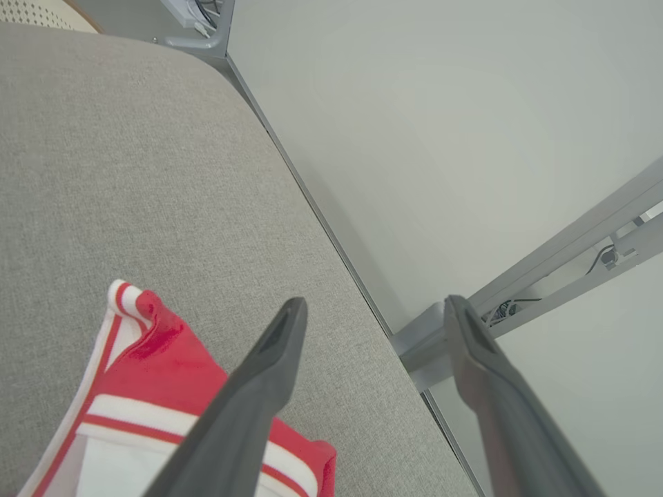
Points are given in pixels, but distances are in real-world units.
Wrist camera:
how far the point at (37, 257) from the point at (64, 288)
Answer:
28mm
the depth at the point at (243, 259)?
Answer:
282mm
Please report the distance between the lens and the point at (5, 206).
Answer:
240mm
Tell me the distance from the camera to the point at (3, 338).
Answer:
194mm
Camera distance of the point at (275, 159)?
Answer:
376mm
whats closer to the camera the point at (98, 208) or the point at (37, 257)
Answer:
the point at (37, 257)
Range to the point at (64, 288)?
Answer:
220mm
